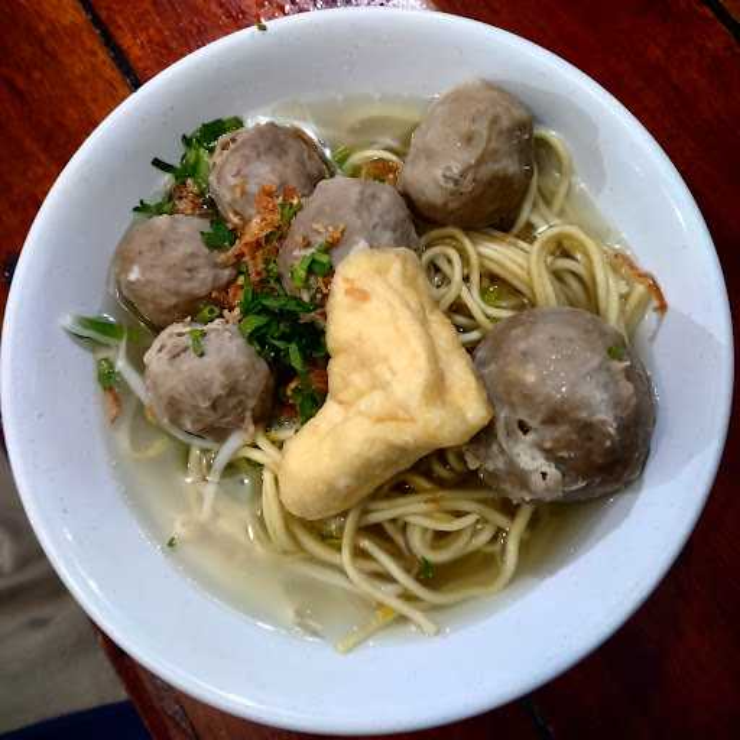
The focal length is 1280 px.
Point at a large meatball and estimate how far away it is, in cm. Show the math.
Pixel: (561, 408)
Edge pixels: (552, 308), (570, 499)
Span in pixels = sqrt((570 - 552)**2 + (499 - 308)**2) = 192 px
Real span ~ 4.7 cm
Depth = focal length * real span / span in pixels = 1280 * 4.7 / 192 = 31.3 cm
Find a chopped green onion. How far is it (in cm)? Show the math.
Pixel: (96, 328)
Edge pixels: (62, 323), (125, 336)
Span in pixels = sqrt((125 - 62)**2 + (336 - 323)**2) = 64 px
Real span ~ 1.7 cm
Depth = focal length * real span / span in pixels = 1280 * 1.7 / 64 = 34.0 cm
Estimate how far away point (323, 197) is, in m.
0.334
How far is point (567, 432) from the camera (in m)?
0.313
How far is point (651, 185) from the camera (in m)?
0.338
